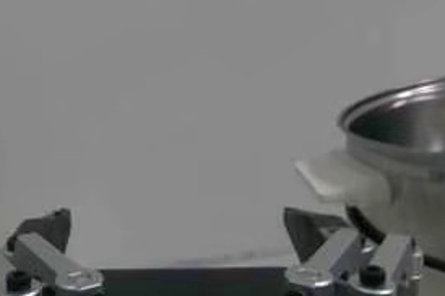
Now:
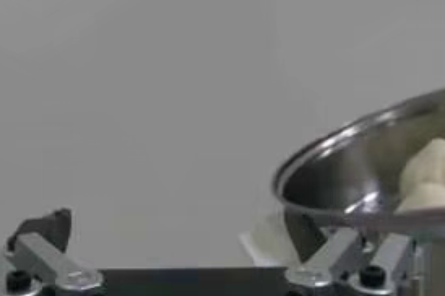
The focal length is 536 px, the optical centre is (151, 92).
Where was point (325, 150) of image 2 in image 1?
[399, 101]
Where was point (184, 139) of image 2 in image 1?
[251, 69]
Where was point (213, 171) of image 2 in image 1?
[273, 106]
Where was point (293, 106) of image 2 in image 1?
[367, 58]
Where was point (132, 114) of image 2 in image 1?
[205, 36]
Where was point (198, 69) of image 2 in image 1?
[280, 3]
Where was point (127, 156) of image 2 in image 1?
[192, 76]
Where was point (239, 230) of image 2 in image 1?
[286, 167]
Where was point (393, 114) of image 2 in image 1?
out of view
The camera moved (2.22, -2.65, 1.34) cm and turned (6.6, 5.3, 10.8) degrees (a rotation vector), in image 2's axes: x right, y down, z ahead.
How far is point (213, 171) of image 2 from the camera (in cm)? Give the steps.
Match in image 1: (273, 106)
Lens distortion: small
Without the rotation = (273, 106) rotated by (-6.6, -5.3, -10.8) degrees = (229, 149)
Shift in y = 149 - 171 = -22 px
Pixels from centre = 149 - 92 = 57 px
Depth = (focal length * move down - pixels from centre * move ahead) / shift = (536 * (-2.65) - 57 * 1.34) / (-22) = (-1420.4 - 76.38) / (-22) = -1496.78 / (-22) = 68.0 cm
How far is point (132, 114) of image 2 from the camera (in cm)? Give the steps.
Match in image 1: (205, 36)
Lens distortion: small
Without the rotation = (205, 36) rotated by (-6.6, -5.3, -10.8) degrees = (150, 93)
Shift in y = 93 - 114 = -21 px
Pixels from centre = 93 - 92 = 1 px
Depth = (focal length * move down - pixels from centre * move ahead) / shift = (536 * (-2.65) - 1 * 1.34) / (-21) = (-1420.4 - 1.34) / (-21) = -1421.74 / (-21) = 67.7 cm
